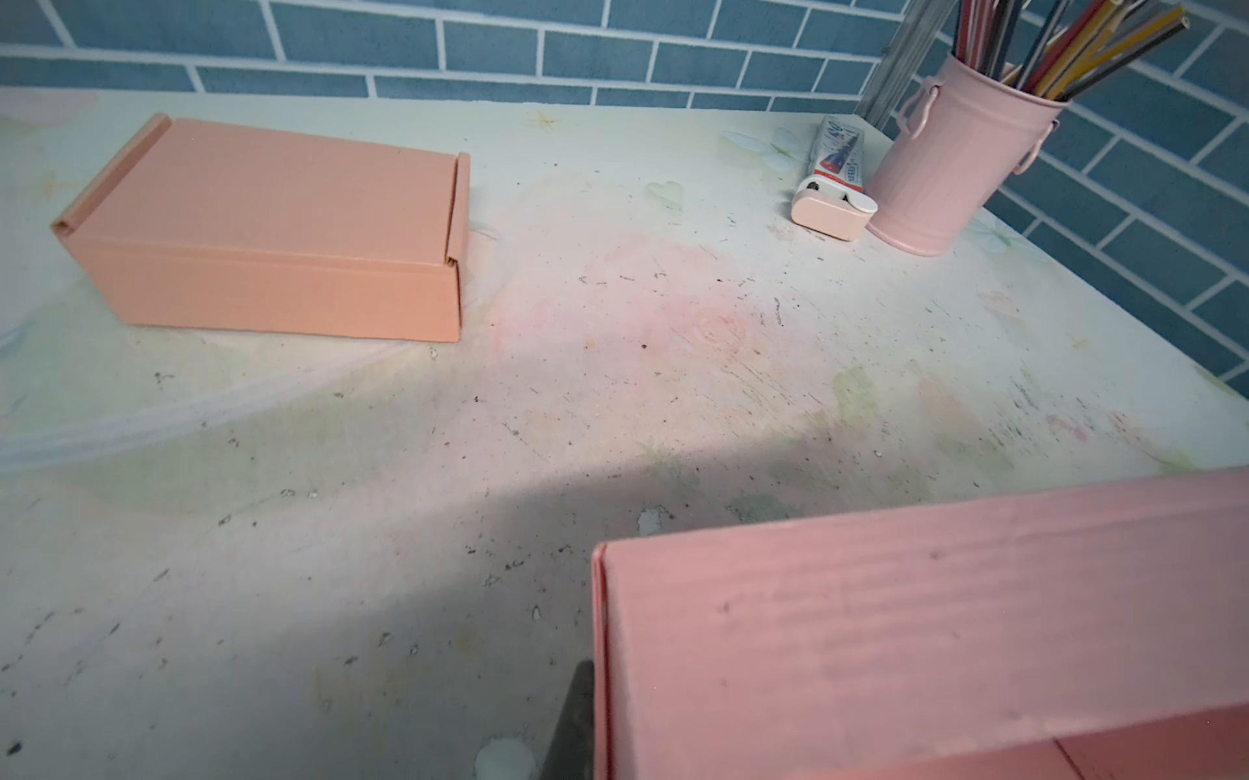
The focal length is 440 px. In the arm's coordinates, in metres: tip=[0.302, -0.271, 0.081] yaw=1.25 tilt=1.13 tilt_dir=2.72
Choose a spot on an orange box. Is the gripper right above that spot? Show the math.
Orange box: at (241, 229)
Going straight down, the gripper lands at: (604, 680)
Error right in the picture ≈ -0.158 m
Error up in the picture ≈ 0.170 m
Picture right, in the arm's axes = (cos(yaw), sin(yaw)) = (cos(1.25), sin(1.25)) = (0.315, 0.949)
Picture up, in the arm's axes = (-sin(yaw), cos(yaw)) = (-0.949, 0.315)
Move = error right × picture right + error up × picture up = -0.158 × (0.315, 0.949) + 0.170 × (-0.949, 0.315) = (-0.211, -0.096) m
Target = tip + move = (0.302, -0.271) + (-0.211, -0.096) = (0.091, -0.367) m
Length of the move = √((-0.211)² + (-0.096)²) = 0.232 m
Lined up (within 0.02 m)? 0.232 ≥ 0.02, so no
